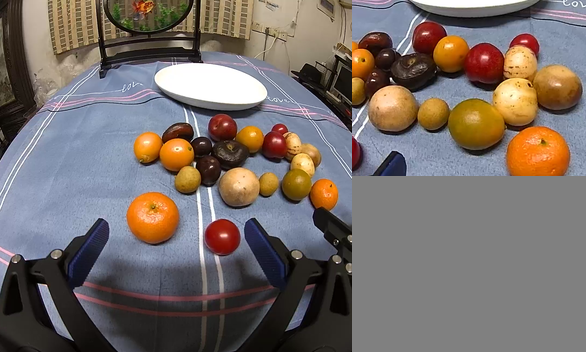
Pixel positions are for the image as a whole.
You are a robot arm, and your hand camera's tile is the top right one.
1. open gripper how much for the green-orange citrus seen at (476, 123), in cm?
3.8
